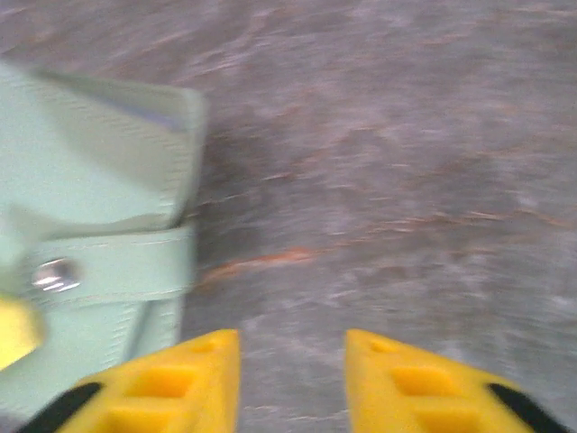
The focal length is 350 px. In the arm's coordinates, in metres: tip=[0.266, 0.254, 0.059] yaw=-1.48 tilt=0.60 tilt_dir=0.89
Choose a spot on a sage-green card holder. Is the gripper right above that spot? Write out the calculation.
Sage-green card holder: at (103, 153)
Where the gripper would land: (344, 301)
Gap right in the image ≈ -0.059 m
Gap up in the image ≈ 0.053 m
Image right, in the arm's axes = (cos(yaw), sin(yaw)) = (cos(-1.48), sin(-1.48)) = (0.091, -0.996)
Image up, in the arm's axes = (-sin(yaw), cos(yaw)) = (0.996, 0.091)
Move = gap right × image right + gap up × image up = -0.059 × (0.091, -0.996) + 0.053 × (0.996, 0.091) = (0.047, 0.064) m
New position = tip + move = (0.266, 0.254) + (0.047, 0.064) = (0.313, 0.318) m
Length of the move = √(0.047² + 0.064²) = 0.079 m
Lined up (within 0.02 m)? 0.079 ≥ 0.02, so no
